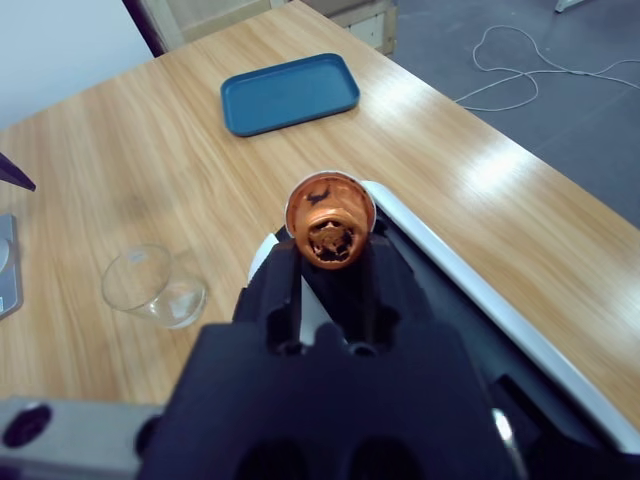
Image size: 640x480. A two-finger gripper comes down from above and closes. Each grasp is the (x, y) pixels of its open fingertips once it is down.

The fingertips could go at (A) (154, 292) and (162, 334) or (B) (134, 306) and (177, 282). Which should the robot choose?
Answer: A

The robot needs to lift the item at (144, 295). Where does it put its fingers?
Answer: [[132, 322], [186, 259]]

